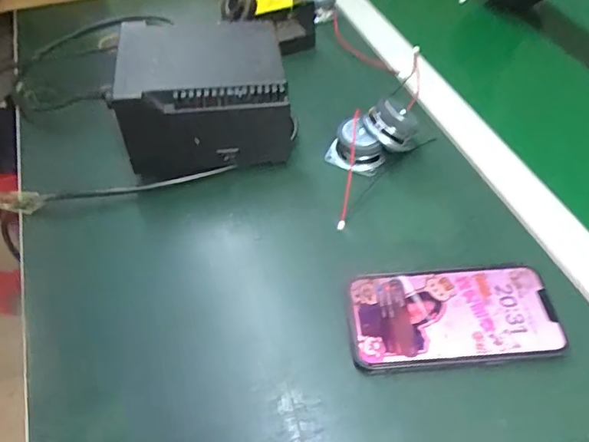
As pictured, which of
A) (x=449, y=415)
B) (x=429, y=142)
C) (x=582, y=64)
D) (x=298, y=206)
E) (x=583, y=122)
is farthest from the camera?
(x=583, y=122)

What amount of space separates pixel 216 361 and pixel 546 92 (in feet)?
2.318

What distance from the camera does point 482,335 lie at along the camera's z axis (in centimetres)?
33.0

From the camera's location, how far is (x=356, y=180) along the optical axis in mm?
429

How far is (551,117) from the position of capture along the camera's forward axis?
0.805 metres

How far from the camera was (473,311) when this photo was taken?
34.2 cm

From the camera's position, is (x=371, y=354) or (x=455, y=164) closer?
(x=371, y=354)

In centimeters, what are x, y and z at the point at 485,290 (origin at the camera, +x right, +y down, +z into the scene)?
(14.0, 5.1, 35.2)

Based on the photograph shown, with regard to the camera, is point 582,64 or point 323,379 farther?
point 582,64

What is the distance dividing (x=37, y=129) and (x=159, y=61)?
19.6 cm

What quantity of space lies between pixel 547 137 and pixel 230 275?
2.281 ft

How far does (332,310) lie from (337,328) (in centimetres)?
1.5

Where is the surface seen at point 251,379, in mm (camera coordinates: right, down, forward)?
(-29, 107, 324)

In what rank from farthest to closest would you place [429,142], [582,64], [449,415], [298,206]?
[582,64], [429,142], [298,206], [449,415]

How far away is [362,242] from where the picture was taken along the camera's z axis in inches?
15.32

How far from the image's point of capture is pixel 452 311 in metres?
0.342

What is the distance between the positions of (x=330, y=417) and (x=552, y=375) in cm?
14.9

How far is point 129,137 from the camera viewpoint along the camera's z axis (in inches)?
15.63

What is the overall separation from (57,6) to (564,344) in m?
0.762

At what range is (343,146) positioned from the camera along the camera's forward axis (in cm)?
44.3

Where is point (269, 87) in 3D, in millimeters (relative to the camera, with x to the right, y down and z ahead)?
(-20, -108, 386)

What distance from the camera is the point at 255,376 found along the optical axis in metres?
0.325

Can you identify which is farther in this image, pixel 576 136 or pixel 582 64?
pixel 576 136
